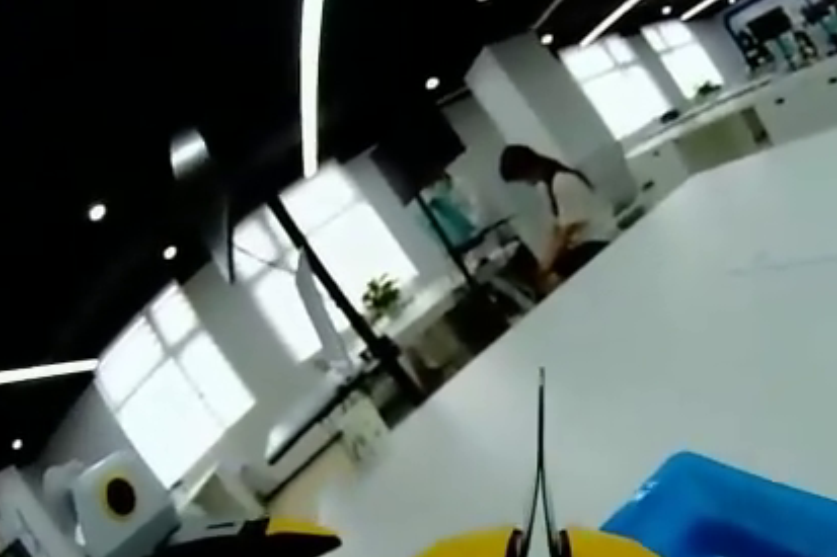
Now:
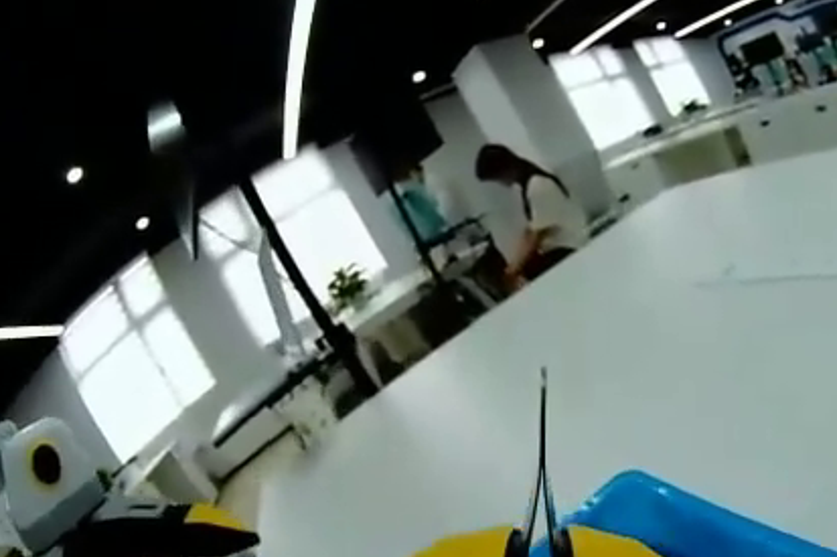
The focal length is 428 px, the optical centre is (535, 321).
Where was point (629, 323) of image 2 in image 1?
[666, 314]
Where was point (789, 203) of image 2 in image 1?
[810, 184]
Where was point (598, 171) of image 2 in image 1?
[621, 161]
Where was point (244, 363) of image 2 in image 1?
[284, 381]
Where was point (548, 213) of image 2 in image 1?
[575, 209]
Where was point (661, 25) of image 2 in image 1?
[666, 9]
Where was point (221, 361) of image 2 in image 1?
[261, 381]
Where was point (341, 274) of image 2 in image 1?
[374, 285]
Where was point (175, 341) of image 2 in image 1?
[212, 364]
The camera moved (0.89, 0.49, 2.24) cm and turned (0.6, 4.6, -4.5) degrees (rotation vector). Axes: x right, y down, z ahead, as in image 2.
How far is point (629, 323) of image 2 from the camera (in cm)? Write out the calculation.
Same point in image 1: (666, 314)
Lens distortion: small
Corrected for the turn = (666, 314) rotated by (-0.6, -4.6, 4.5) degrees = (629, 327)
Disparity in y = 327 - 323 = 4 px, too small to triangulate
Estimated depth: about 47.0 cm
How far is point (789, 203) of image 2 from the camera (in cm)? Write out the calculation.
Same point in image 1: (810, 184)
Lens distortion: too large to triangulate
Estimated depth: about 54.5 cm
